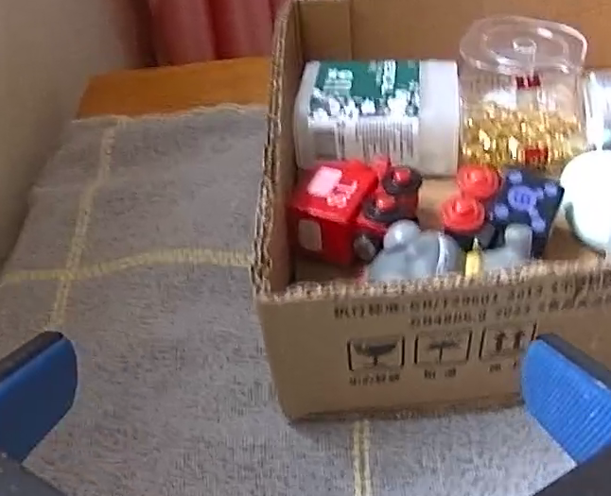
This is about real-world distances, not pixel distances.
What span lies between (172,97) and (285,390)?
274mm

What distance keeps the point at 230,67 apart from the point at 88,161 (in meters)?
0.136

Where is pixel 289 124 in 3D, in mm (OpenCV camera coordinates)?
(-8, -61, 345)

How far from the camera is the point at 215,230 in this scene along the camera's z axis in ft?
1.197

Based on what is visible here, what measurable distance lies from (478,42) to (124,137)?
0.750 feet

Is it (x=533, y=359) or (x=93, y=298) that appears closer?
(x=533, y=359)

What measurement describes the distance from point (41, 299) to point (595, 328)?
0.262 metres

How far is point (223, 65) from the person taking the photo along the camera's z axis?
0.502 m

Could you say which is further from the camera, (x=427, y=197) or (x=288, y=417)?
(x=427, y=197)

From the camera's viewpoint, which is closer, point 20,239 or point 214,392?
point 214,392

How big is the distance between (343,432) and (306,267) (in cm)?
8.0

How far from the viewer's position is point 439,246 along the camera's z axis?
27.3 centimetres

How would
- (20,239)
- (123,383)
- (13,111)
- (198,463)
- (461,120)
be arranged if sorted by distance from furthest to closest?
(13,111) → (20,239) → (461,120) → (123,383) → (198,463)

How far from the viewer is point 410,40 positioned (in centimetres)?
42.8

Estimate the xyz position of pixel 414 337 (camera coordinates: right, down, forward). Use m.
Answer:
(0.038, 0.032, 0.245)

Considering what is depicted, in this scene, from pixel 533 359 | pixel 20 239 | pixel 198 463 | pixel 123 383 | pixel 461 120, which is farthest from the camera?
pixel 20 239

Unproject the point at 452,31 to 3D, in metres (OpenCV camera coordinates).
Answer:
(0.093, -0.135, 0.424)

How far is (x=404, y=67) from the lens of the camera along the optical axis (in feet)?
1.203

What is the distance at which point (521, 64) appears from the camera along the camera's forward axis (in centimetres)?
37.2

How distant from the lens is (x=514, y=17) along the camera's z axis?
413mm

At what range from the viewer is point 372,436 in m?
0.276

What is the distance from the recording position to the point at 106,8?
0.623m

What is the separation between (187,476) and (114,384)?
0.058m
